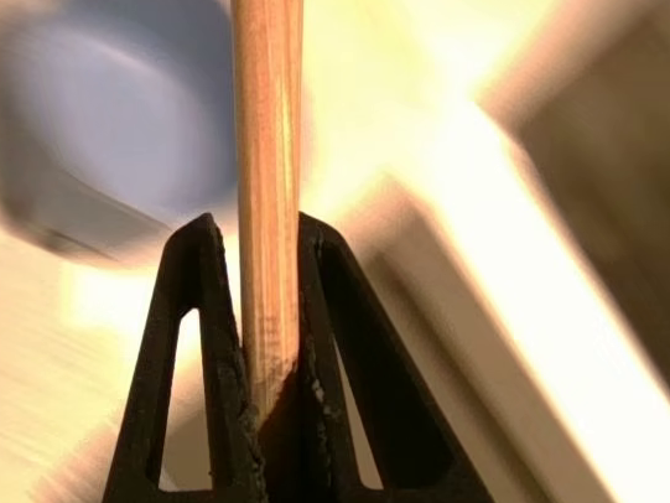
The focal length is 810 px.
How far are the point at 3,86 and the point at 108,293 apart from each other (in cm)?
9.4

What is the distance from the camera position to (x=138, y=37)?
32.6 cm

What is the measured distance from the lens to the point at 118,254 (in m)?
0.314

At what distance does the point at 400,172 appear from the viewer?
0.445 m

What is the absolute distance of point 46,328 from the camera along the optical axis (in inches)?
11.10

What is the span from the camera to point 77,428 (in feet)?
0.906

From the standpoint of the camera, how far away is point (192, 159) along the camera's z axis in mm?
328

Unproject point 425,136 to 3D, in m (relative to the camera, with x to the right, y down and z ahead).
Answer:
(0.047, -0.064, 0.469)

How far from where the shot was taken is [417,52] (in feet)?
1.627

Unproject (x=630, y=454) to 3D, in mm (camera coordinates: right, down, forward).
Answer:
(163, 115, 483)

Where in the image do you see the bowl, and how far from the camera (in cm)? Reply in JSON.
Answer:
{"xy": [123, 103], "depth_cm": 31.6}

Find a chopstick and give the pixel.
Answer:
[266,73]

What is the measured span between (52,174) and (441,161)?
0.236 metres

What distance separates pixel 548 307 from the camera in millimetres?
482
